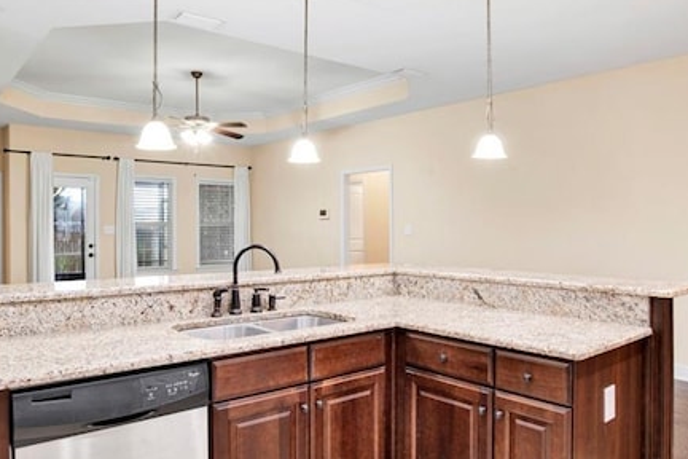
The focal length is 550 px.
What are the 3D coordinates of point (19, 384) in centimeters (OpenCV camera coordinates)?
(-92, 44, 152)

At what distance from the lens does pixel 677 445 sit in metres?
3.26

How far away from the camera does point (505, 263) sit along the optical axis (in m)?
5.64

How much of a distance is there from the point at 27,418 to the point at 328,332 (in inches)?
43.2

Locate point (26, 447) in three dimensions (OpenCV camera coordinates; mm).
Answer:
(-904, 618, 1534)

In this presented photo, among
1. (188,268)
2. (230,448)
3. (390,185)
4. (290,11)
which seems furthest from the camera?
(188,268)

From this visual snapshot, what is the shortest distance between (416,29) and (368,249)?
543cm

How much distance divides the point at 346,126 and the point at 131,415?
6054mm

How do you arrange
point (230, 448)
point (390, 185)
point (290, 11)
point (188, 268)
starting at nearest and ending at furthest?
1. point (230, 448)
2. point (290, 11)
3. point (390, 185)
4. point (188, 268)

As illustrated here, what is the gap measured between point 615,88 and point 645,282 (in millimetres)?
2896

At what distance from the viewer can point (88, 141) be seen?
7.52 meters

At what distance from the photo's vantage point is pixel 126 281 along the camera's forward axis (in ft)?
8.43

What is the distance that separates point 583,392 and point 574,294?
2.19 ft

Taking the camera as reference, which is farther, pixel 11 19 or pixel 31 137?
pixel 31 137

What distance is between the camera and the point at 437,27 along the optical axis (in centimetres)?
377

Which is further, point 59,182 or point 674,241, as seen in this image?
point 59,182

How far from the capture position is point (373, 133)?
7.10m

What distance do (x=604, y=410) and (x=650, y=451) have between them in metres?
0.41

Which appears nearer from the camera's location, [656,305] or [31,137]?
[656,305]

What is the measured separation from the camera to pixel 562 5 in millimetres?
3414

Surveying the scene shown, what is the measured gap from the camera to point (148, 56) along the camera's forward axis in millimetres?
5213

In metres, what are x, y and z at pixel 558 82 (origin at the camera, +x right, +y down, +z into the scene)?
(1.95, -1.35, 5.19)

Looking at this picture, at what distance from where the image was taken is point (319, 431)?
2.20 metres
